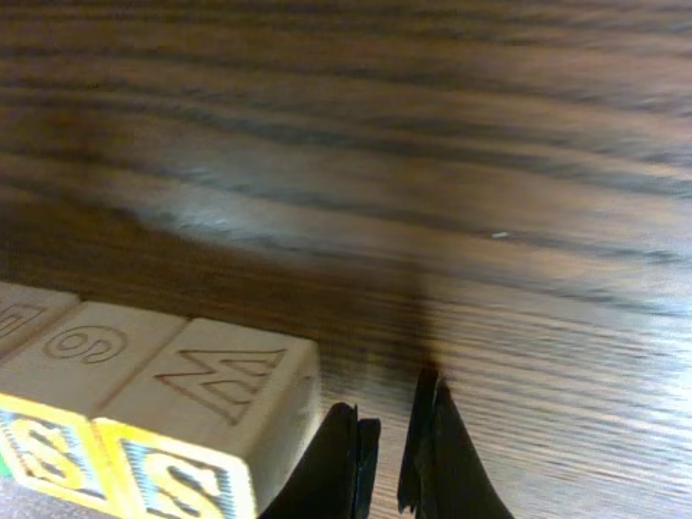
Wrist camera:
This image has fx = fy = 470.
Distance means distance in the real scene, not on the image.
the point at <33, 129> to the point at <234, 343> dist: 6 cm
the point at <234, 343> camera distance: 10 cm
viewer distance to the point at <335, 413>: 8 cm
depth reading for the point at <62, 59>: 9 cm
